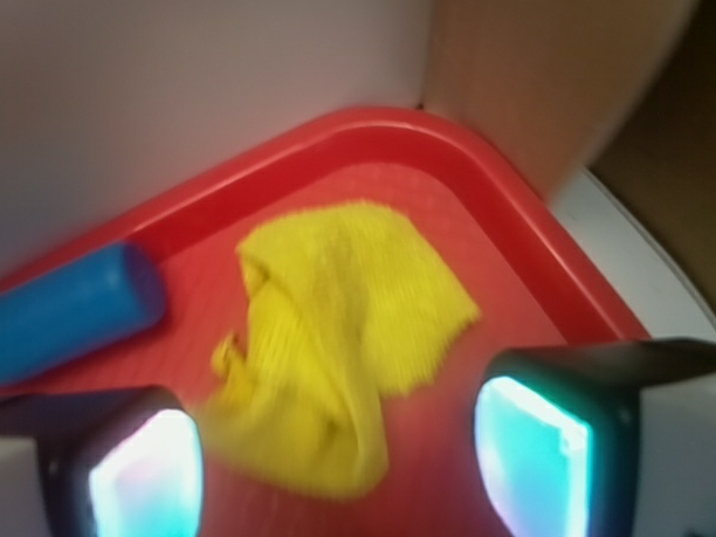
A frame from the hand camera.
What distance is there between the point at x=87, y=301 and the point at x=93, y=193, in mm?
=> About 46 mm apart.
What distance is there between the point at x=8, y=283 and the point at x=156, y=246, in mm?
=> About 67 mm apart.
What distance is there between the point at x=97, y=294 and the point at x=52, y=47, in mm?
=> About 78 mm apart.
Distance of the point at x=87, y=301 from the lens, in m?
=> Depth: 0.124 m.
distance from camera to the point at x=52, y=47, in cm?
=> It's about 10.0 cm away.
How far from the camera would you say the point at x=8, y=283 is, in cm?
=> Close to 14.6 cm.
